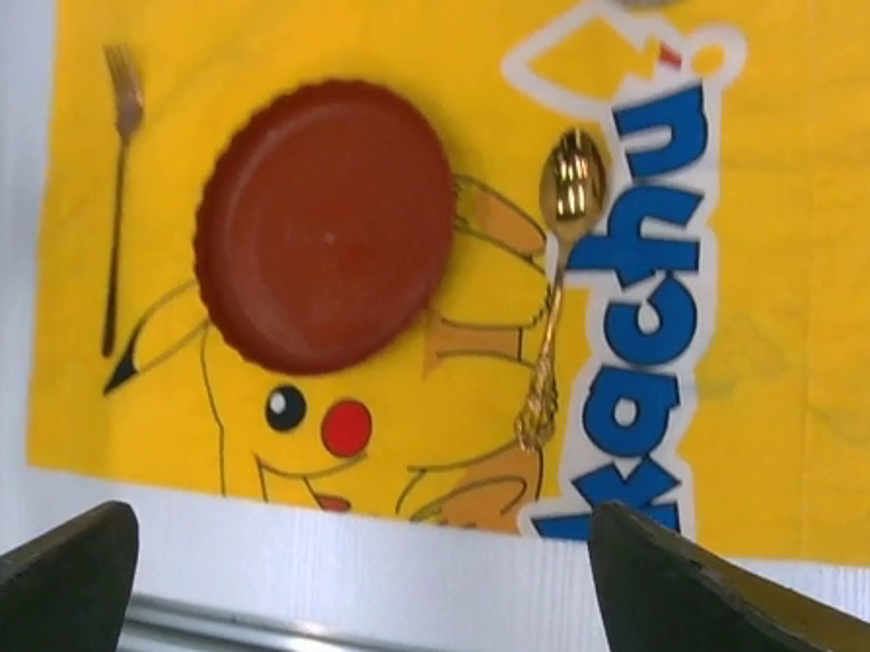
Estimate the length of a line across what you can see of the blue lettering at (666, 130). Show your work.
True span ≈ 3.7 cm
Endpoints: (656, 99), (679, 167)
Span in the image = √((679 − 656)² + (167 − 99)²) = 72 px
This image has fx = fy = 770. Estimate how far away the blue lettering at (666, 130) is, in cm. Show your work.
Distance = focal length × true span / span in the image = 770 × 3.7 / 72 = 39.6 cm
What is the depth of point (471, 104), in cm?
41.9
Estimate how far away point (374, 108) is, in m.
0.440
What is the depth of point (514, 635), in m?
0.407
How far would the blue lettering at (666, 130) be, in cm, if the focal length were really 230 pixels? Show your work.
Distance = focal length × true span / span in the image = 230 × 3.7 / 72 = 11.8 cm
